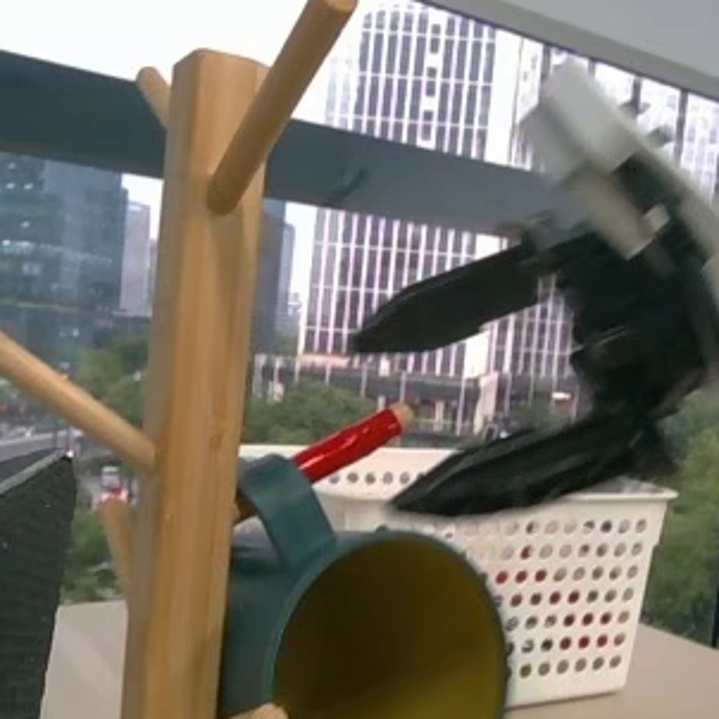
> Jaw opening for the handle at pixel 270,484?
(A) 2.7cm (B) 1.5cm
B
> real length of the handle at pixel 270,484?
2.8cm
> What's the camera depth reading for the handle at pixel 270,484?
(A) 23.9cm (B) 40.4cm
A
